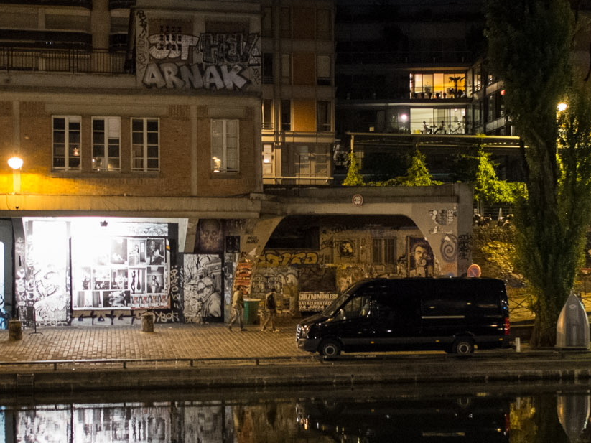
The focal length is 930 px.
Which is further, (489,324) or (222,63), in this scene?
(222,63)

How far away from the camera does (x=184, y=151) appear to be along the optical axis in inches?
1184

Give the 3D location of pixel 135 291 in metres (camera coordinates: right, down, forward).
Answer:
(-5.43, 2.37, 31.62)

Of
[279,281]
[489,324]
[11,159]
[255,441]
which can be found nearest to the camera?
[255,441]

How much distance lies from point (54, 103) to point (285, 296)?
10355 millimetres

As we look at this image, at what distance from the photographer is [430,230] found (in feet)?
105

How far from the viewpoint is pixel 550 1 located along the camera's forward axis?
2433cm

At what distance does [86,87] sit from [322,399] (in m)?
15.0

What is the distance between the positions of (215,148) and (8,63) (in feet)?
27.1

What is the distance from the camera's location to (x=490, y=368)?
69.1ft

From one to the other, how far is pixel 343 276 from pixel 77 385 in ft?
56.3

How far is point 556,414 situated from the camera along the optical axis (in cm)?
1675

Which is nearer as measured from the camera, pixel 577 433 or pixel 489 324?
pixel 577 433

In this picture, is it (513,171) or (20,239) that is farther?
(513,171)

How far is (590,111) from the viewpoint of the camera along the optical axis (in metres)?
25.0

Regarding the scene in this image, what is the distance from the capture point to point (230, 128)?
99.9 ft

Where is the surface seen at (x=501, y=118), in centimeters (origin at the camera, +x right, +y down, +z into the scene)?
(1411, -702, 6318)

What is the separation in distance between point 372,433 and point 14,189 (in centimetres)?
1747

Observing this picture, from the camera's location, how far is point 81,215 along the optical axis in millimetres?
29750

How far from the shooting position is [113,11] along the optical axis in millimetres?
47597

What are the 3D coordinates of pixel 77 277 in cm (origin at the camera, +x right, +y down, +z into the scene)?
(-729, 188, 3122)

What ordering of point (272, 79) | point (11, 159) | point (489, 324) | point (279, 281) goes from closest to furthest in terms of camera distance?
point (489, 324) → point (11, 159) → point (279, 281) → point (272, 79)

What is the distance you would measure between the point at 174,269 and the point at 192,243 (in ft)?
4.60
